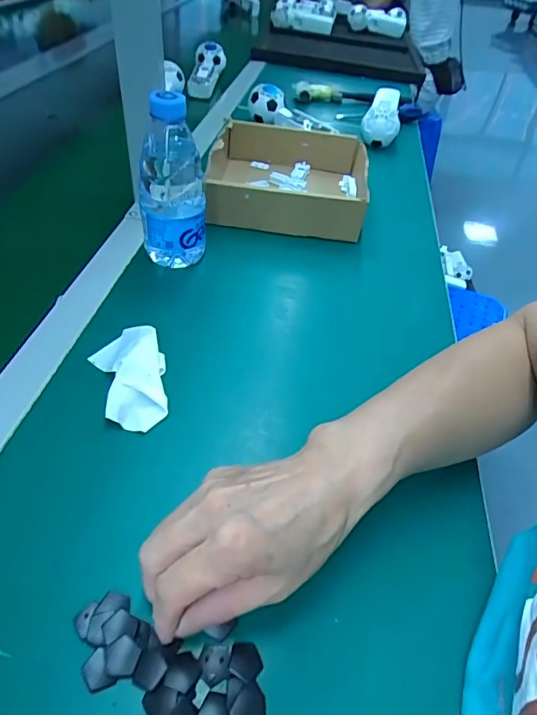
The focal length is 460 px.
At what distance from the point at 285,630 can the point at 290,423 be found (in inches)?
5.89

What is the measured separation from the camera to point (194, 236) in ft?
1.550

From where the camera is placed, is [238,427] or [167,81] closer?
[238,427]

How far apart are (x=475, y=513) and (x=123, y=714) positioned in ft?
0.785

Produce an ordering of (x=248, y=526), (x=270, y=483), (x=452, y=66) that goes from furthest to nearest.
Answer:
1. (x=452, y=66)
2. (x=270, y=483)
3. (x=248, y=526)

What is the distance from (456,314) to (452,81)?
5.609 ft

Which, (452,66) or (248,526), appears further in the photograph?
(452,66)

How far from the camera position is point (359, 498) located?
0.252 m

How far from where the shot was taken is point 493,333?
1.066ft

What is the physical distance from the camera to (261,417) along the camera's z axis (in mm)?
369

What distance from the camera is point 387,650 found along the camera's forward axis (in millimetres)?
265

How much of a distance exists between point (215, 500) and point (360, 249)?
16.46 inches

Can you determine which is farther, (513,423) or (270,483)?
(513,423)

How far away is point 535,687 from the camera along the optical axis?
193mm

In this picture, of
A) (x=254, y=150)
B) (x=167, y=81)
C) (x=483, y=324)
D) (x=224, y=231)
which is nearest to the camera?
(x=224, y=231)

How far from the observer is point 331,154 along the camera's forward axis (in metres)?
0.684

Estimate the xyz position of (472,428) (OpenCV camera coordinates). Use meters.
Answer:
(0.133, 0.046, 0.298)

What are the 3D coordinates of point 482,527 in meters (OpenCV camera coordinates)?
(0.143, 0.114, 0.307)

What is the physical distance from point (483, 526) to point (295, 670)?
15.2cm

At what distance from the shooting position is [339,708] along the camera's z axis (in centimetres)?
24.3

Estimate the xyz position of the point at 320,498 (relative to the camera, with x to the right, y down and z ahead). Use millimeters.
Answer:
(28, 75, 244)

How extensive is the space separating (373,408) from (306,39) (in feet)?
4.557

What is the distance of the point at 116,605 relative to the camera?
260mm
